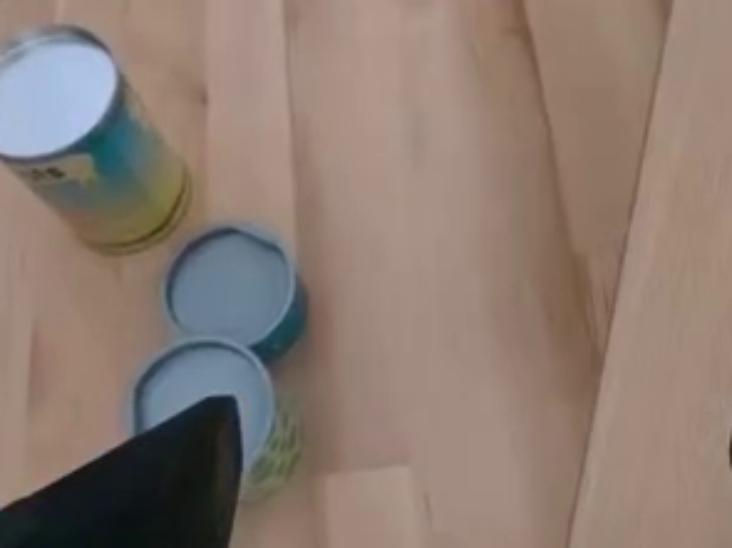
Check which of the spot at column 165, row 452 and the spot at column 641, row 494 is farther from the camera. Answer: spot at column 641, row 494
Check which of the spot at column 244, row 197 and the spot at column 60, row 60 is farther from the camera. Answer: spot at column 244, row 197
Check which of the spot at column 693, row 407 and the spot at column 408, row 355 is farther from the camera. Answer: spot at column 408, row 355
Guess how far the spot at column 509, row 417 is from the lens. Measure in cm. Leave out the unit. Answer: 36.7
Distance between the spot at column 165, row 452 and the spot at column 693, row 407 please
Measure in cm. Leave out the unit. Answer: 17.4
